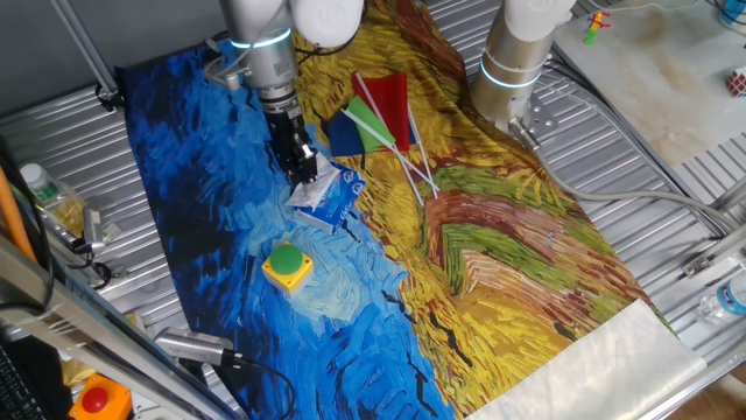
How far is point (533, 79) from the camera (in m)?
1.080
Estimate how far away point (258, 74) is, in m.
0.900
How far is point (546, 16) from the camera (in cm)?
92.0
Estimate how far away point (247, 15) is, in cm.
83.9
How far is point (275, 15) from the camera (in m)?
0.857
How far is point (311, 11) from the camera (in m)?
0.749
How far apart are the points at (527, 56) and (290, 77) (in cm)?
44.4
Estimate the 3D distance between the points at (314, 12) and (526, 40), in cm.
42.6
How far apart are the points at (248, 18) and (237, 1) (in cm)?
2.9
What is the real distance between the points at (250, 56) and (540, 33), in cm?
51.0
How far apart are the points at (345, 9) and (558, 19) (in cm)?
40.2
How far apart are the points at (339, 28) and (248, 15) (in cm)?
16.7
